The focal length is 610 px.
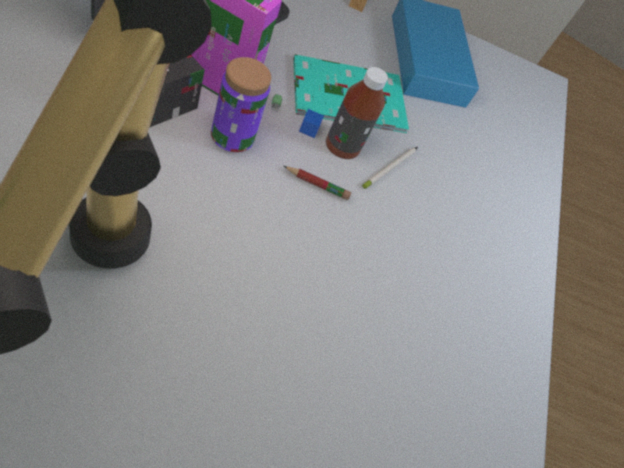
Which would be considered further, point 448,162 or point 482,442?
point 448,162

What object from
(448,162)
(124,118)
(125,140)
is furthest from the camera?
(448,162)

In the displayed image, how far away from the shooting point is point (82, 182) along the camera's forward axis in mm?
450

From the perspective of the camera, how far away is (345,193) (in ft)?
2.844

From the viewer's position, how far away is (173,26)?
1.515 feet

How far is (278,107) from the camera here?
93.1cm

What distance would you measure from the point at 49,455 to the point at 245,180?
41.7cm

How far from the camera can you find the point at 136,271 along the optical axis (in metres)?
0.723

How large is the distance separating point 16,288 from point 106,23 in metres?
0.202

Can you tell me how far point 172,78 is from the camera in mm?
804

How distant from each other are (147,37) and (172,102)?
0.391 m

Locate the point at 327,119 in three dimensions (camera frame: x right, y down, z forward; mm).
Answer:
(24, -180, 956)

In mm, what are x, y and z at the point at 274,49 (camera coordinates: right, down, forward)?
(-63, -307, 1013)

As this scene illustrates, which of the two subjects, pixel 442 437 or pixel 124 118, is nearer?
pixel 124 118

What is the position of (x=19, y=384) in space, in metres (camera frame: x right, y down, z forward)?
(-0.297, 0.153, 0.619)

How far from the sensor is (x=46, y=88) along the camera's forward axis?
32.83 inches

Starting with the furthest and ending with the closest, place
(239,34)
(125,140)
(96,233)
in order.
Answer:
(239,34)
(96,233)
(125,140)

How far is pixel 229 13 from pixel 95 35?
38.6 centimetres

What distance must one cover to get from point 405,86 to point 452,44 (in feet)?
0.430

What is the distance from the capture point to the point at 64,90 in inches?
17.37

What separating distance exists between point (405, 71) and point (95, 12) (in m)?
0.508

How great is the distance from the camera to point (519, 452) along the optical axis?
2.417 feet
